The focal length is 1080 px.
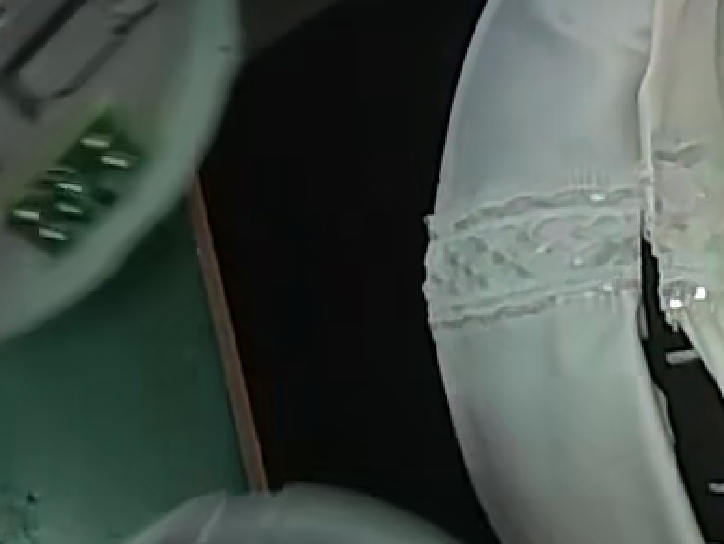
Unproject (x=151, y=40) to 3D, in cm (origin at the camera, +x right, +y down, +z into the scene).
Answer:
(-4.3, -4.7, 21.4)

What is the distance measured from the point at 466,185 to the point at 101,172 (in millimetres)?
160

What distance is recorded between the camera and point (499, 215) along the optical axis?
13.49 inches

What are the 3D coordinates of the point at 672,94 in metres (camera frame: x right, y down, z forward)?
(0.078, -0.045, 0.279)

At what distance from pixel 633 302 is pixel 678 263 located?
47 millimetres

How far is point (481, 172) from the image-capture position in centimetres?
35.1

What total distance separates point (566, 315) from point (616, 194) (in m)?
0.039

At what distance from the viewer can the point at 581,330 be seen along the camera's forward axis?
31.7 cm

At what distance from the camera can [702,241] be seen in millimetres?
262

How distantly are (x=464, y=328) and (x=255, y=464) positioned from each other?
0.375ft

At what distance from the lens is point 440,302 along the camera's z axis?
360 mm

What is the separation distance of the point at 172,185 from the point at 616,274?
14.2 cm

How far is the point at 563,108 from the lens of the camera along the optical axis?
33.5 centimetres

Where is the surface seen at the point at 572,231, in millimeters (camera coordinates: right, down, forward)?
(61, -12, 325)

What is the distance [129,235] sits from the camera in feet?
0.760

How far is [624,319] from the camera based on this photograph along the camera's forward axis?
313mm

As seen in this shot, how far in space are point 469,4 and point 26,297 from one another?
24.6cm

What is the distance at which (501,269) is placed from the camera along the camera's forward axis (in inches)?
13.20

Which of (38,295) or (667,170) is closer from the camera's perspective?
(38,295)
